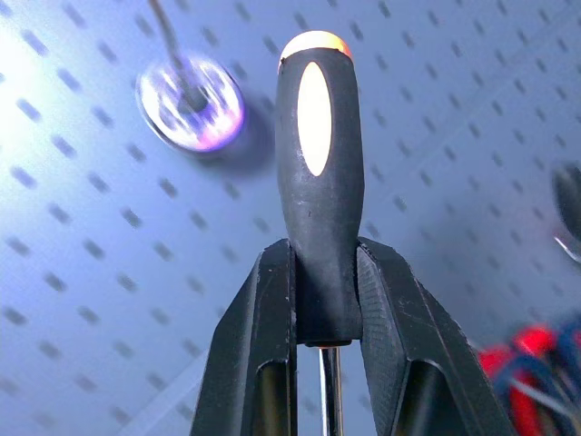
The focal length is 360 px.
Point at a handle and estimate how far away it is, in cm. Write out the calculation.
Pixel: (320, 154)
Edge pixels: (311, 32), (332, 343)
Apparent span = sqrt((332 - 311)**2 + (343 - 32)**2) = 312 px
True span ~ 8.6 cm
Distance = focal length * true span / apparent span = 360 * 8.6 / 312 = 9.9 cm
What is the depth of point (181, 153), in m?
0.227
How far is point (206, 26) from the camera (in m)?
0.229
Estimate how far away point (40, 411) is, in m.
0.212
